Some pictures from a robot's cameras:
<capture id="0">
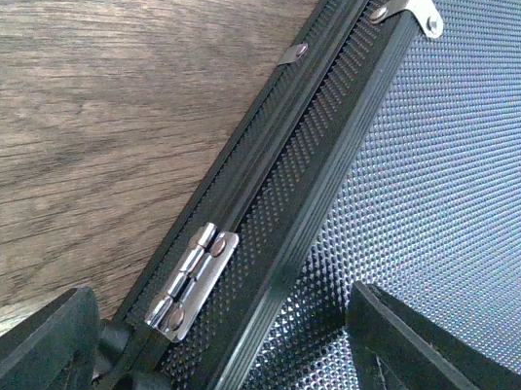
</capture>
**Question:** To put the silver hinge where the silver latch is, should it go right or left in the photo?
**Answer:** right

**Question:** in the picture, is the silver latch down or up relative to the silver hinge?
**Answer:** up

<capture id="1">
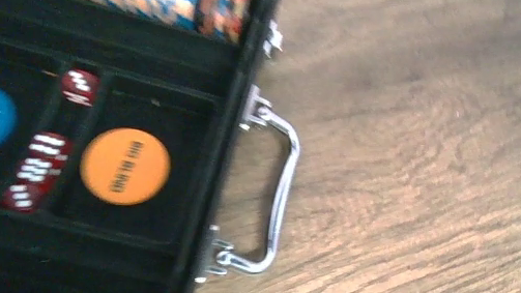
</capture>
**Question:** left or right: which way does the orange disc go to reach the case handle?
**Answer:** right

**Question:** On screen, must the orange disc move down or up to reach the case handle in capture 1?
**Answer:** up

